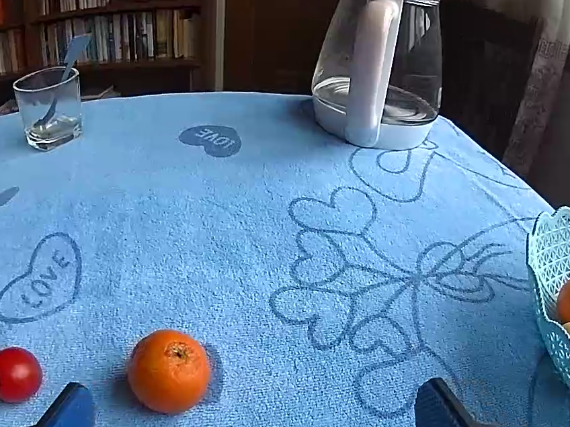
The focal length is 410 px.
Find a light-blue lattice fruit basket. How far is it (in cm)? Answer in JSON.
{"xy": [555, 247], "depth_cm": 25.6}
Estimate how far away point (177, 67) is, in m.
1.608
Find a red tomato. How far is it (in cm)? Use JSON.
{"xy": [14, 374], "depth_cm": 17.0}
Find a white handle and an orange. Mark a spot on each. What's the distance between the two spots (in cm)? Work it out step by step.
White handle: at (376, 35), depth ≈ 30.3 cm
Orange: at (167, 362), depth ≈ 17.4 cm
Gap across the image ≈ 28.0 cm
Depth gap = 30.3 - 17.4 = 12.9 cm
Total distance = sqrt(gap across the image^2 + depth gap^2) = sqrt(28.0^2 + 12.9^2) = 30.8 cm
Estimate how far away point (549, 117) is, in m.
0.871
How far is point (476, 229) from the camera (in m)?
0.314
